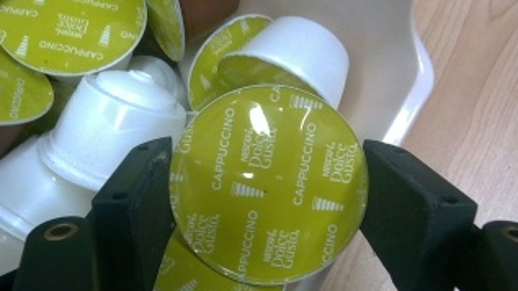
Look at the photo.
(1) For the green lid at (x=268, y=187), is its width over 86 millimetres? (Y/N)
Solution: N
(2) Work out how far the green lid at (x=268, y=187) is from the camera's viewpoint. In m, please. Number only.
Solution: 0.081
